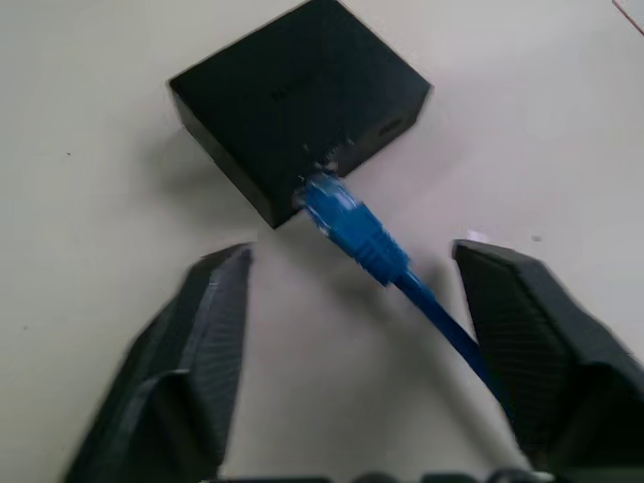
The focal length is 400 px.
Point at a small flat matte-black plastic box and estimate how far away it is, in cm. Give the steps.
Pixel: (302, 95)
Edges: (214, 161), (378, 37)
Size in the image = √((378 − 214)² + (161 − 37)²) = 206 px
True size ≈ 5.9 cm
Distance from the camera = focal length × true size / size in the image = 400 × 5.9 / 206 = 11.5 cm
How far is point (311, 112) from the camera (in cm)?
10.5
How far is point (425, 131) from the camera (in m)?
0.126
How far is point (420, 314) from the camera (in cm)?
10.4
